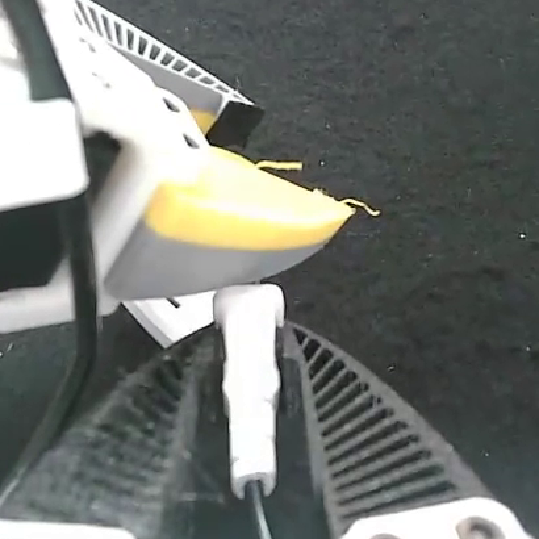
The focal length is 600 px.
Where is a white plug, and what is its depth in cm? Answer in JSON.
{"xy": [247, 310], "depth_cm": 12.6}
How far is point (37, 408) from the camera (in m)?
0.184
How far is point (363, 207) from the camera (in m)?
0.229
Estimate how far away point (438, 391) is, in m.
0.203
